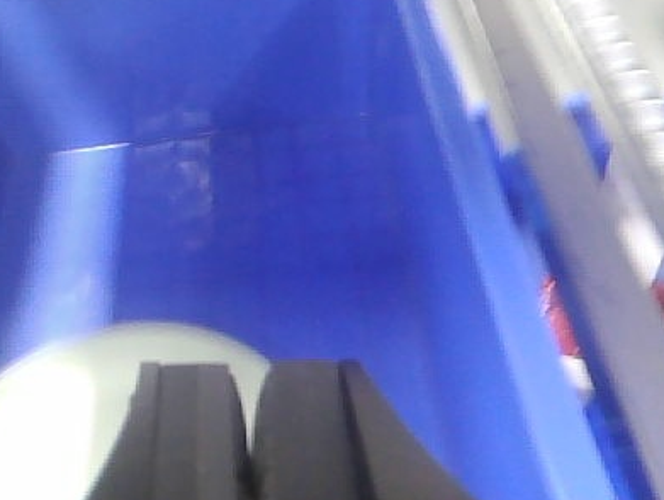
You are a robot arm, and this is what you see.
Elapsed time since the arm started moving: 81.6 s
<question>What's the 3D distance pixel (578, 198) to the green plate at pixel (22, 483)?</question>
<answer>36.6 centimeters</answer>
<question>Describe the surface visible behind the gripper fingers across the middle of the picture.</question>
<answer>It is a smooth, slightly shiny blue surface that looks like the inside of a plastic bin.</answer>
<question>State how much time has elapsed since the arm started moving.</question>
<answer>81.6 seconds have elapsed since the arm started moving.</answer>
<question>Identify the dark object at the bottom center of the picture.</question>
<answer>It is the pair of dark gripper fingers, held close together.</answer>
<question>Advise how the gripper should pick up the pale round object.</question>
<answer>Grip it gently by its rim, keeping the fingers clear of the container's walls.</answer>
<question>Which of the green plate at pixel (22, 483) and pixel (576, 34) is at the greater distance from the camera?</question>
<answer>pixel (576, 34)</answer>
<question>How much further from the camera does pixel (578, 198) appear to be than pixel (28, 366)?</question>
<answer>9.8 centimeters</answer>
